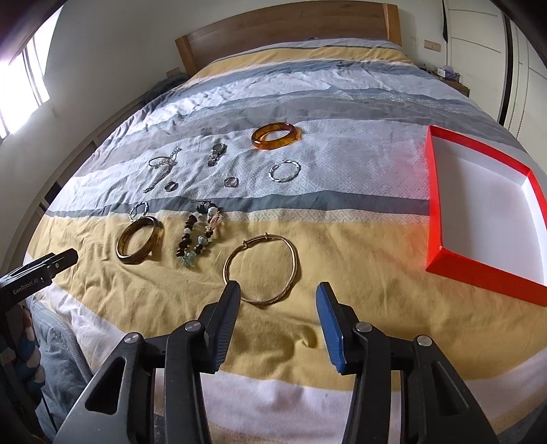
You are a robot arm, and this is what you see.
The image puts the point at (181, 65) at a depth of 136.4 centimetres.
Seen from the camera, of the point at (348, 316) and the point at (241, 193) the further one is the point at (241, 193).
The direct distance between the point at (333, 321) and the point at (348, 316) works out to 0.9 centimetres.
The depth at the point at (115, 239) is 24.9 centimetres.
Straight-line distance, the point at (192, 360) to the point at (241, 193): 21.4 centimetres.
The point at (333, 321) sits 8.1 centimetres from the camera.
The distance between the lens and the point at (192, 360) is 5.8 centimetres.
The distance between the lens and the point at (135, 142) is 55.1 centimetres.
